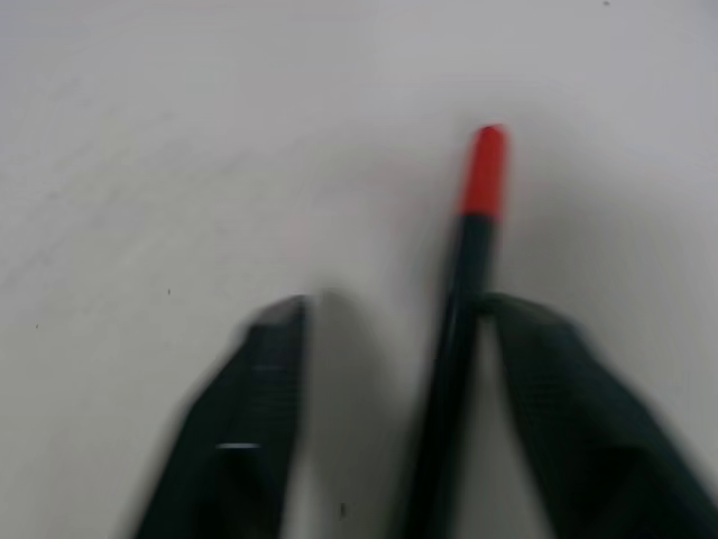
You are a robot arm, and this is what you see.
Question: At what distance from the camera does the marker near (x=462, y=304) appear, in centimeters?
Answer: Roughly 10.4 centimeters.

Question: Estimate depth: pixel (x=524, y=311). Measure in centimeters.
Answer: The camera is 8.4 centimeters from pixel (x=524, y=311).

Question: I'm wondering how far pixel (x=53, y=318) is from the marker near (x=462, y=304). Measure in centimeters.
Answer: Approximately 11.5 centimeters.

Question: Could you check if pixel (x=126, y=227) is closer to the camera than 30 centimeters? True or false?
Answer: True.

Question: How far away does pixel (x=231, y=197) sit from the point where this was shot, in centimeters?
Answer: Approximately 13.4 centimeters.

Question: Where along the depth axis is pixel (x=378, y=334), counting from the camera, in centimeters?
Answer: It's about 10.6 centimeters away.

